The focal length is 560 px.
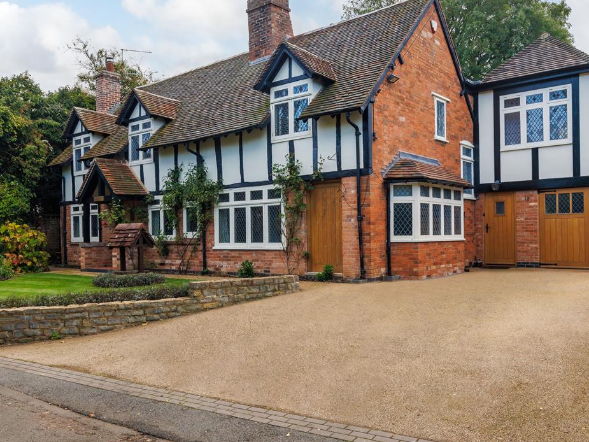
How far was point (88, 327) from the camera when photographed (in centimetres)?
965

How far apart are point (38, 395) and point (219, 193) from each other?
37.9 ft

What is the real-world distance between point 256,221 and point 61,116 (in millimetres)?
15775

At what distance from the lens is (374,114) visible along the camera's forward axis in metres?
14.2

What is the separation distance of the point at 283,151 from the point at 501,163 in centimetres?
724

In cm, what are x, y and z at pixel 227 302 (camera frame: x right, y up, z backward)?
(-138, -167, -1154)

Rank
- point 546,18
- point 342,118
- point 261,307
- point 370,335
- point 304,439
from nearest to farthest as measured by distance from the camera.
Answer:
point 304,439 → point 370,335 → point 261,307 → point 342,118 → point 546,18

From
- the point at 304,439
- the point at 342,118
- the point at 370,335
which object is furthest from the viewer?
the point at 342,118

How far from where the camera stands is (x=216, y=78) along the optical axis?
822 inches

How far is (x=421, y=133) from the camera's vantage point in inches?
637

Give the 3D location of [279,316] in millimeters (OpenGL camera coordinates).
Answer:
(-277, -1727, -10189)

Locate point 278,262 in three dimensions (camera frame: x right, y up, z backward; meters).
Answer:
(-0.46, -1.17, -16.05)

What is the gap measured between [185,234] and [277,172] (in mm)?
4579

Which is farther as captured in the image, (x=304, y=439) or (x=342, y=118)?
(x=342, y=118)

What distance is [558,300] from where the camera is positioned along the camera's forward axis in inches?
403

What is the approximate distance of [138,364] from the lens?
7629 millimetres

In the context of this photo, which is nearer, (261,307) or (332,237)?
(261,307)

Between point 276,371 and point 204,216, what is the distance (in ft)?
36.8

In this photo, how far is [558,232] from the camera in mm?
16733

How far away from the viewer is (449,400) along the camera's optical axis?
5.73 m

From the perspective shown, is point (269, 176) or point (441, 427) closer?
point (441, 427)

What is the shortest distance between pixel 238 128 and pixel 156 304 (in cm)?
748

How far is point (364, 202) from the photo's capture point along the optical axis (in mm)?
14104
